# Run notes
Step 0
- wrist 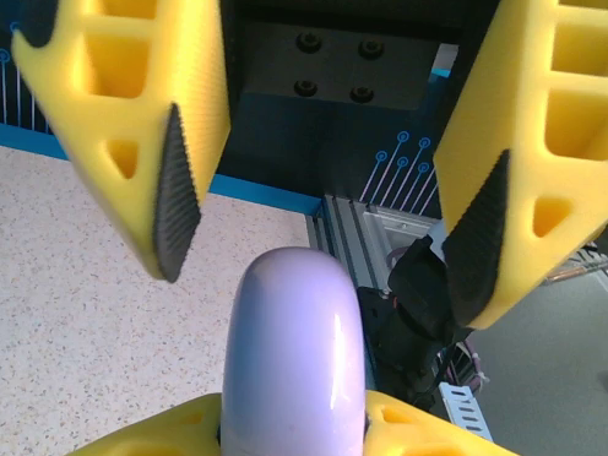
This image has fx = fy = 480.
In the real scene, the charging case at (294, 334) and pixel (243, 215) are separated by 60 centimetres, point to point.
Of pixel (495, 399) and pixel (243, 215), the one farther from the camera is pixel (243, 215).
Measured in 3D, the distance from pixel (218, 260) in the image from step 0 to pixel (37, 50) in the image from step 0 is 50 centimetres.
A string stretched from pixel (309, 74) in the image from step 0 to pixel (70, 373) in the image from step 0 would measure 36 centimetres.
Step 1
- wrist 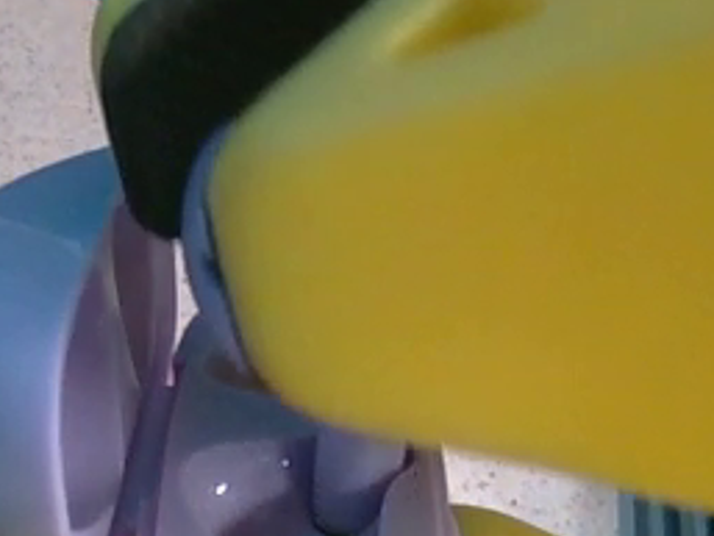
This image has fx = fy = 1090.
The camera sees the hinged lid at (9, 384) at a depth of 6 centimetres.
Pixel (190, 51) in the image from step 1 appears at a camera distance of 6 centimetres.
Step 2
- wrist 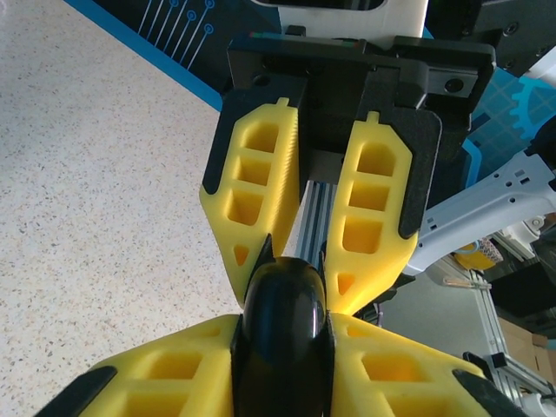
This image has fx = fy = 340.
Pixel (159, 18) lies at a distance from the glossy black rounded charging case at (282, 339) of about 71 centimetres.
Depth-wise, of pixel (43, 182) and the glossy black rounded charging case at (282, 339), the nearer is the glossy black rounded charging case at (282, 339).
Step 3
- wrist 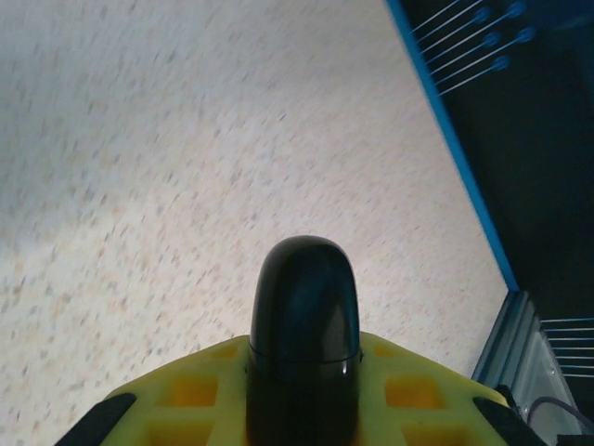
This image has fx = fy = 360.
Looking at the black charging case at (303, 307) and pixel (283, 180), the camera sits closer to the black charging case at (303, 307).
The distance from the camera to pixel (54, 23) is 21 centimetres.
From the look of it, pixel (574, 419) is 62 centimetres from the camera.
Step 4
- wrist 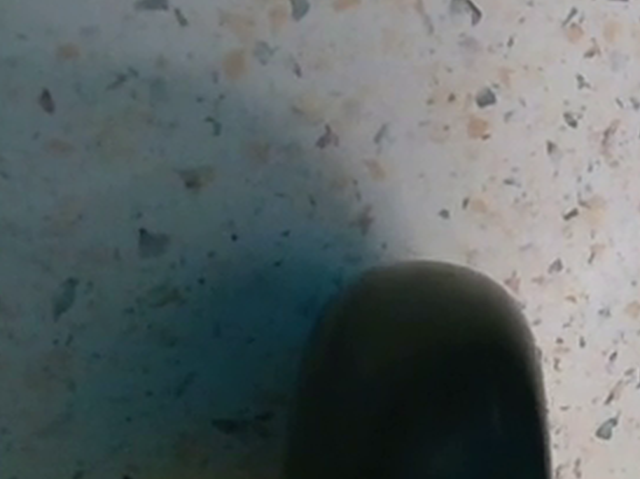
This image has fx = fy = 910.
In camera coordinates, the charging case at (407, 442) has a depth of 6 centimetres.
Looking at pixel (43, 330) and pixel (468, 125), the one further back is pixel (468, 125).
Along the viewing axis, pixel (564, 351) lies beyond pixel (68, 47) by 4 centimetres.
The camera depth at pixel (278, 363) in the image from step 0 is 6 centimetres.
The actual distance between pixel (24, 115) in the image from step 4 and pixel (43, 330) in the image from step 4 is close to 2 centimetres.
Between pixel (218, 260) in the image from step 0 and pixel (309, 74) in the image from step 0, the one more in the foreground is pixel (309, 74) in the image from step 0.
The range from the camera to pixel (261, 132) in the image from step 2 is 11 centimetres.
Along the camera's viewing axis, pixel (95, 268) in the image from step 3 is 19 centimetres out.
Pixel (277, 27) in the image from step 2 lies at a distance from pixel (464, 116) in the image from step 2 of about 55 centimetres.
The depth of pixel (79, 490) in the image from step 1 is 7 centimetres.
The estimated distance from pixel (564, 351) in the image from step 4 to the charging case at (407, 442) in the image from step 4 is 7 centimetres.
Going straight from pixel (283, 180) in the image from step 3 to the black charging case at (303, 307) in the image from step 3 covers 25 centimetres.
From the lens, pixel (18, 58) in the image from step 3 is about 19 centimetres away.
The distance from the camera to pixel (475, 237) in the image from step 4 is 11 centimetres.
